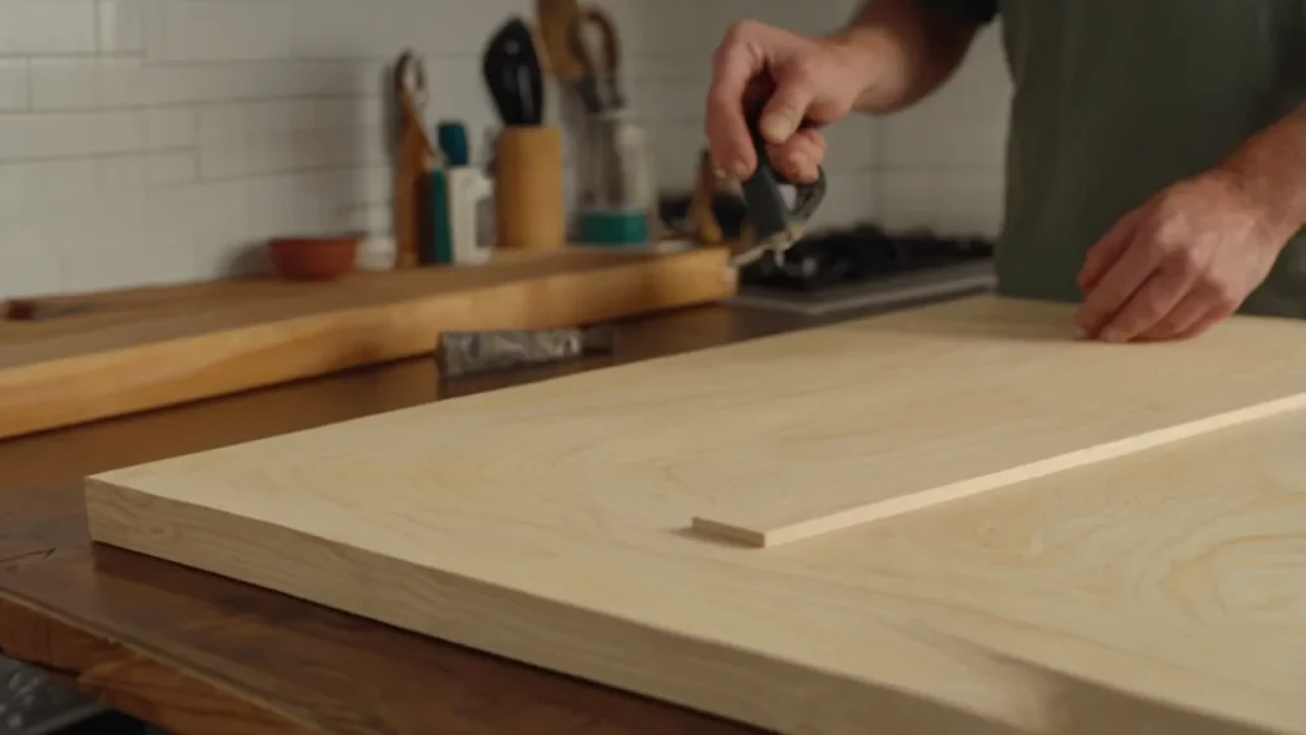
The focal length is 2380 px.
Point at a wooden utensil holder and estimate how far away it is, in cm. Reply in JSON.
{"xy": [529, 189], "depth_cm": 332.4}
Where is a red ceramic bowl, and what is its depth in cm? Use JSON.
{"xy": [314, 257], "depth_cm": 298.0}
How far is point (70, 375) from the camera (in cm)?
249.9
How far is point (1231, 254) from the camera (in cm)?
248.6
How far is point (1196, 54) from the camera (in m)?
2.742
